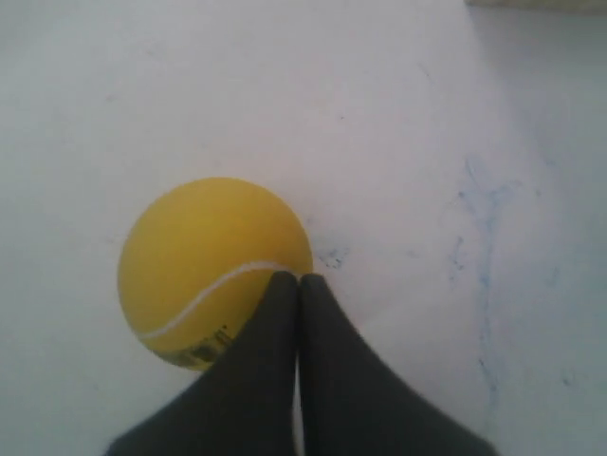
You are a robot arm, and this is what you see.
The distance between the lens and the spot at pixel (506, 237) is 18.3 cm.
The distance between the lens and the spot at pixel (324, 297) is 11.4 cm.
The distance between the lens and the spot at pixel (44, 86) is 17.6 cm.
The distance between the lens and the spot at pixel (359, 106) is 18.1 cm.
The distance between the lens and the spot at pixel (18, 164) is 17.5 cm.
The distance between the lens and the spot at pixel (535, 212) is 18.4 cm.
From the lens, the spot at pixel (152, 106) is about 17.8 cm away.
